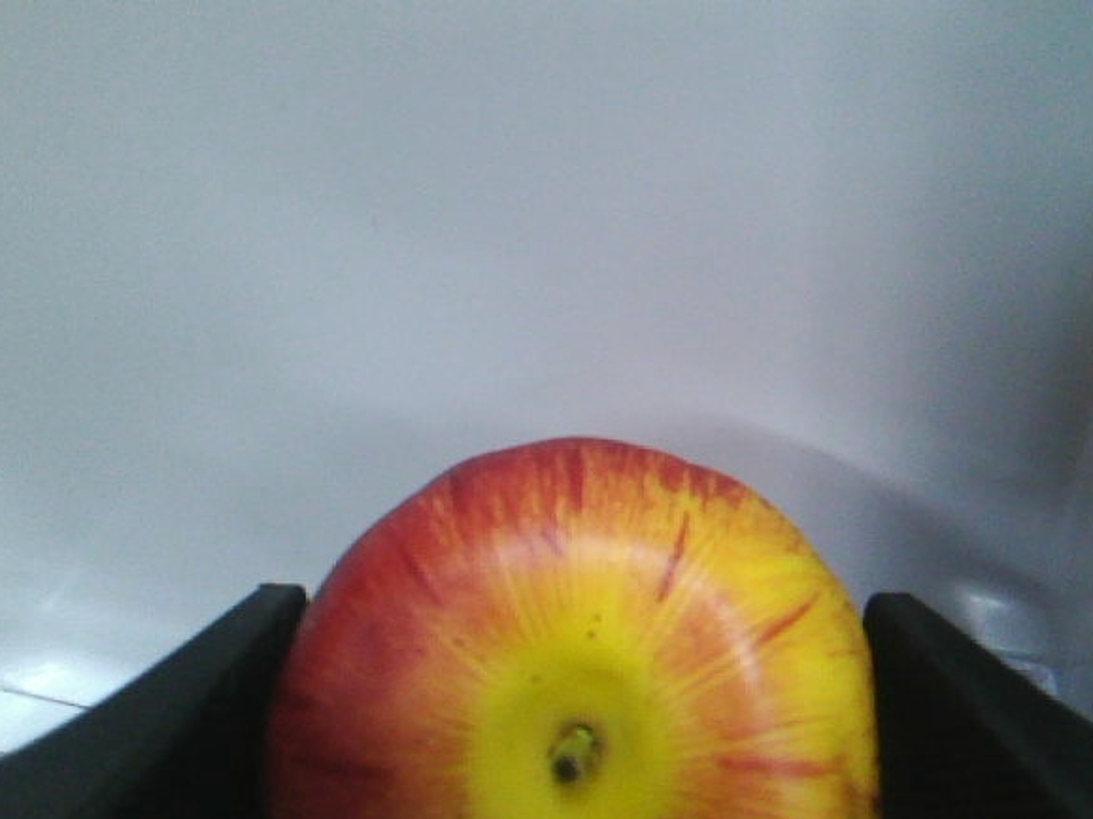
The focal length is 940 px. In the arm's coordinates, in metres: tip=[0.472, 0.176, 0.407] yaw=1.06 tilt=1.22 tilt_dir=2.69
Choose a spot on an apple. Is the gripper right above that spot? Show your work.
Apple: pixel (574, 753)
Where the gripper would land: (594, 656)
Gap right in the image ≈ 0.000 m
Gap up in the image ≈ -0.022 m
Image right, in the arm's axes = (cos(yaw), sin(yaw)) = (cos(1.06), sin(1.06)) = (0.489, 0.872)
Image up, in the arm's axes = (-sin(yaw), cos(yaw)) = (-0.872, 0.489)
Move = gap right * image right + gap up * image up = 0.000 * (0.489, 0.872) + (-0.022) * (-0.872, 0.489) = (0.019, -0.011) m
New position = tip + move = (0.472, 0.176) + (0.019, -0.011) = (0.491, 0.165) m
Length of the move = sqrt(0.019^2 + (-0.011)^2) = 0.022 m
Lined up (within 0.02 m)? 0.022 >= 0.02, so no
